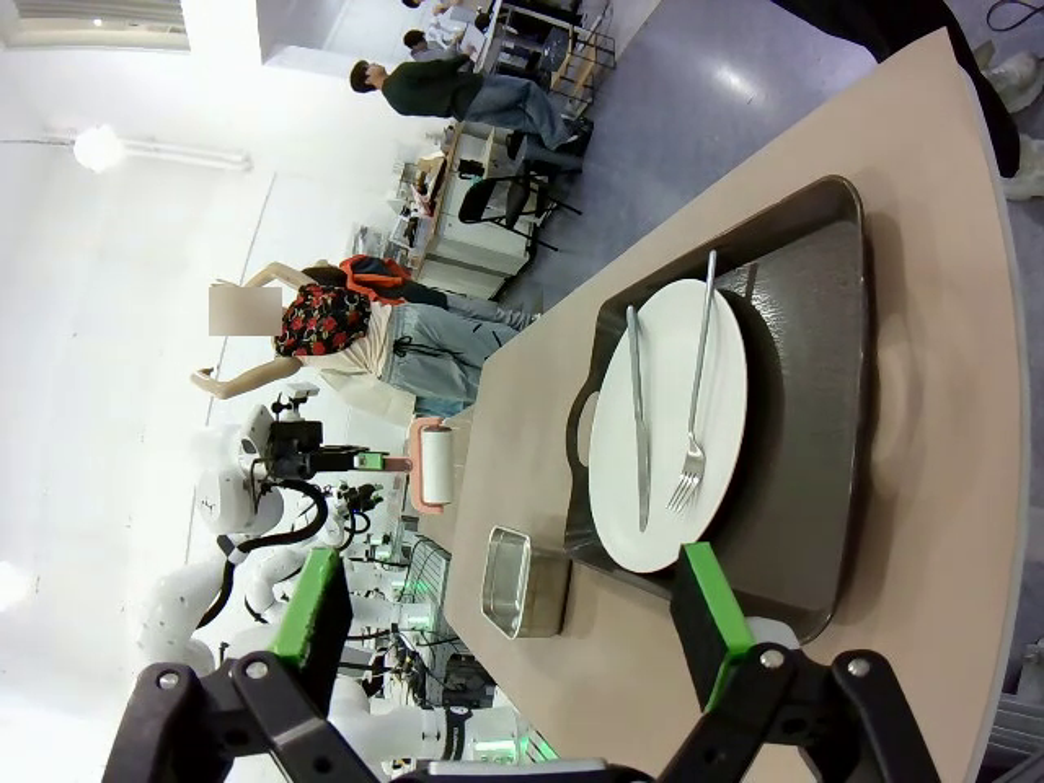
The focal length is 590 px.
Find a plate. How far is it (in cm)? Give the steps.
Position in the image: (672, 317)
Edges: (639, 572), (697, 281)
Size in pixels = √((697 − 639)² + (572 − 281)²) = 297 px
Actual size ≈ 25.3 cm
Distance from the camera = focal length × actual size ÷ size in pixels = 590 × 25.3 ÷ 297 = 50.3 cm
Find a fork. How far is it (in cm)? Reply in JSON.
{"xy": [690, 477], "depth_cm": 45.2}
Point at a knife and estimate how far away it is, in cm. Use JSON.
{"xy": [632, 318], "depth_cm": 57.7}
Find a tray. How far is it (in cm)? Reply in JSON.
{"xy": [791, 261], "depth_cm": 39.3}
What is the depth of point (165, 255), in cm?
371.9
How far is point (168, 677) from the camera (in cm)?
8.9
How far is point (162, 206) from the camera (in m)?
3.705
